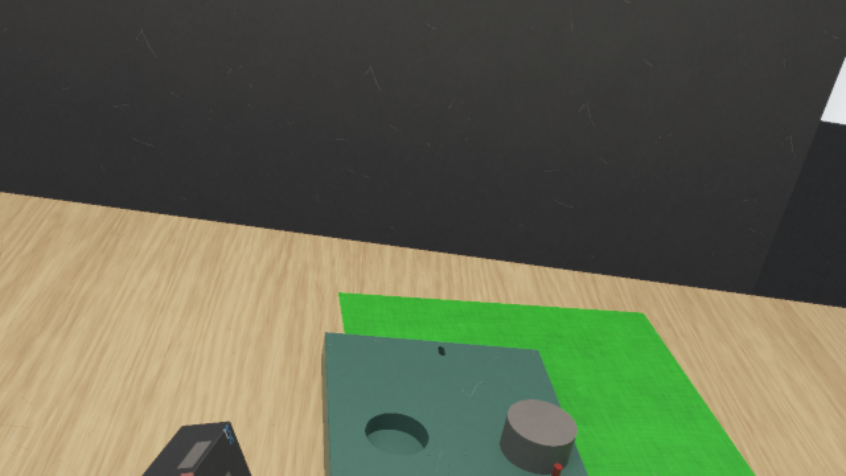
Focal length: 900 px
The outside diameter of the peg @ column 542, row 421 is 2 inches.
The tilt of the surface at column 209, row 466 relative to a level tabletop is 63 degrees.
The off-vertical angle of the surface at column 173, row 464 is 64 degrees.
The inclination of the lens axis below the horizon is 26 degrees.
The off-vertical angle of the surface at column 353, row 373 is 90 degrees.
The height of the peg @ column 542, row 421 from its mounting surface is 1 inch.
